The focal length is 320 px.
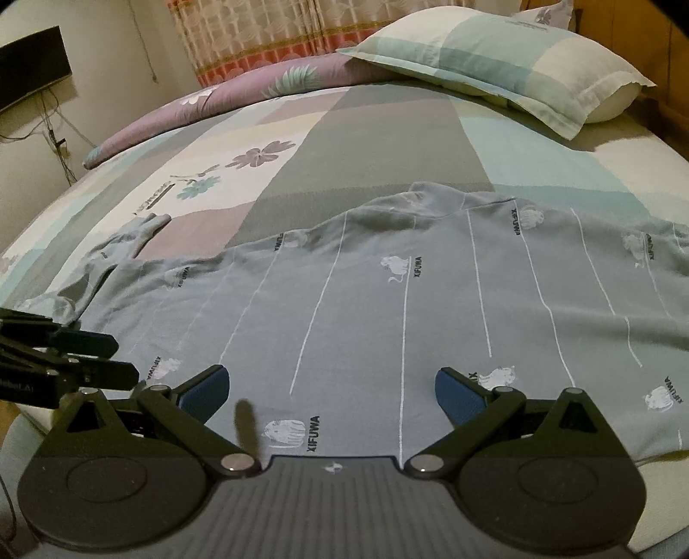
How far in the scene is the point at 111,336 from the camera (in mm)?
211

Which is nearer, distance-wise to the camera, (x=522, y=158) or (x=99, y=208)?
(x=522, y=158)

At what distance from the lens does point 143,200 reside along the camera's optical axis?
17.91 inches

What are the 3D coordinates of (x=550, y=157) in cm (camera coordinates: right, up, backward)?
(25.6, 16.6, -29.5)

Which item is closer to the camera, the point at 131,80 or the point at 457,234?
the point at 457,234

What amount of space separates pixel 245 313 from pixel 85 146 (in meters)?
2.27

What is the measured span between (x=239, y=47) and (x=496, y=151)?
101.96 inches

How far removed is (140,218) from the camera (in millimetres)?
390

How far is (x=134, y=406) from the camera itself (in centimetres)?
7.6

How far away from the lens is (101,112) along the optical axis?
5.013 ft

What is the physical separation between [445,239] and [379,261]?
0.05 metres

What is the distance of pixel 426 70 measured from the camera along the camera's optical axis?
538mm

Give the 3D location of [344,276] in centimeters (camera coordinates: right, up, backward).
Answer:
(0.6, 1.3, -21.1)

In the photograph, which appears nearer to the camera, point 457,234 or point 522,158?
point 457,234

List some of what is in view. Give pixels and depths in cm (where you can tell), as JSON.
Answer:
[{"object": "checked pillow", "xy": [495, 64], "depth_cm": 38.7}, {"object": "rolled purple quilt", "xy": [206, 107], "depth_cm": 88.9}, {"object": "dark screen", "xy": [30, 64]}]

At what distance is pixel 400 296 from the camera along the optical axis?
190 millimetres

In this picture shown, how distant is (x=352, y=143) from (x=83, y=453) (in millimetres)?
433

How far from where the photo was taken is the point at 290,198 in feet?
1.04
